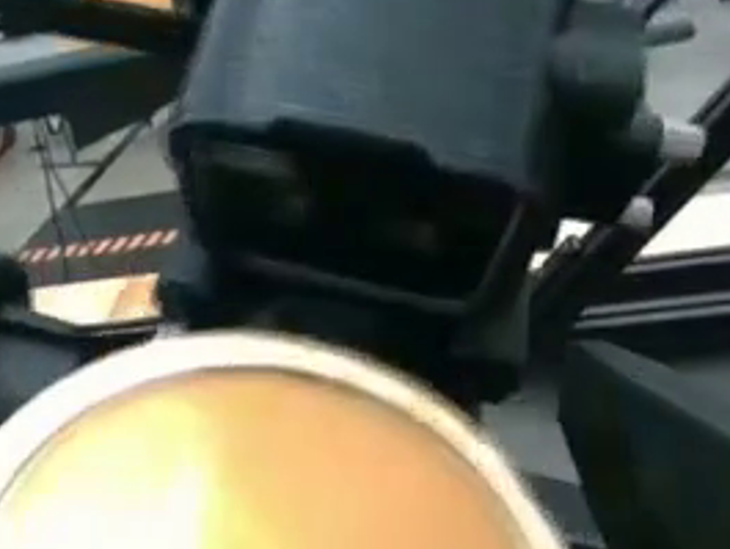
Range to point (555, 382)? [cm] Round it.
48 centimetres
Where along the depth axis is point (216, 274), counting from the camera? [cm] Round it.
15 centimetres
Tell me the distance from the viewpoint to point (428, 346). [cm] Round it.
15 centimetres
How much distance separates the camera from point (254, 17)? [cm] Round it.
11 centimetres
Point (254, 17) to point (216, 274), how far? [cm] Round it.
5 centimetres
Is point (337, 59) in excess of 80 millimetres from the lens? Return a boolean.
True
